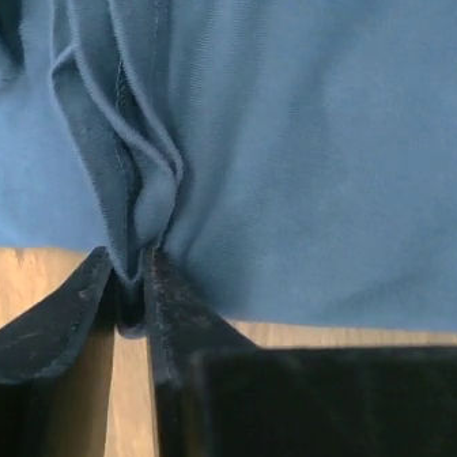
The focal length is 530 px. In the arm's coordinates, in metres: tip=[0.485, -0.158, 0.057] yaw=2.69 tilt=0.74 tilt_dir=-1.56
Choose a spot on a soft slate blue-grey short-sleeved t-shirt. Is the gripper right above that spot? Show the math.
Soft slate blue-grey short-sleeved t-shirt: pixel (299, 78)
Spot straight below the gripper: (129, 258)
Gap right in the picture ≈ 0.042 m
Gap up in the picture ≈ 0.049 m
Picture right, in the arm's axes = (cos(yaw), sin(yaw)) = (cos(2.69), sin(2.69)) = (-0.900, 0.436)
Picture up, in the arm's axes = (-sin(yaw), cos(yaw)) = (-0.436, -0.900)
Move = gap right * picture right + gap up * picture up = 0.042 * (-0.900, 0.436) + 0.049 * (-0.436, -0.900) = (-0.059, -0.026) m
Goal = tip + move = (0.485, -0.158) + (-0.059, -0.026) = (0.426, -0.184) m
Distance to move = sqrt((-0.059)^2 + (-0.026)^2) = 0.064 m
Lined up (within 0.02 m)? 0.064 >= 0.02, so no
